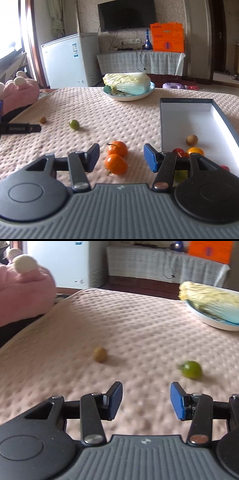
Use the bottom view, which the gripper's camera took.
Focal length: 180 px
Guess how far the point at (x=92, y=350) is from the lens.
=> Estimated at 306 mm.
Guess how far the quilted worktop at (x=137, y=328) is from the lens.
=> Estimated at 366 mm.
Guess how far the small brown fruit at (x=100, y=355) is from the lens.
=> Estimated at 279 mm.
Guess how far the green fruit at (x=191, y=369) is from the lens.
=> Estimated at 245 mm.
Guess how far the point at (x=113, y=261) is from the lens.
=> Estimated at 1624 mm.
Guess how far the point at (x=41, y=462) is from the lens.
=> Estimated at 51 mm.
